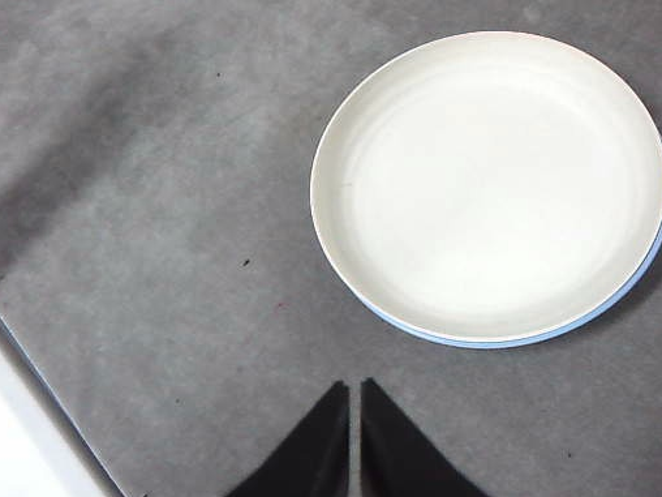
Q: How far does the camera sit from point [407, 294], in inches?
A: I'd estimate 13.6 in.
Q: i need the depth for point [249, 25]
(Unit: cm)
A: Close to 50.9 cm.
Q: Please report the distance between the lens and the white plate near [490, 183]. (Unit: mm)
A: Approximately 365 mm.
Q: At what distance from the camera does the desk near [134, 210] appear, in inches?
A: Roughly 17.9 in.
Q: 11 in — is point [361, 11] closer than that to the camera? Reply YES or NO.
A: NO
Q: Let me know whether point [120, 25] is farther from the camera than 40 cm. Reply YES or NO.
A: YES
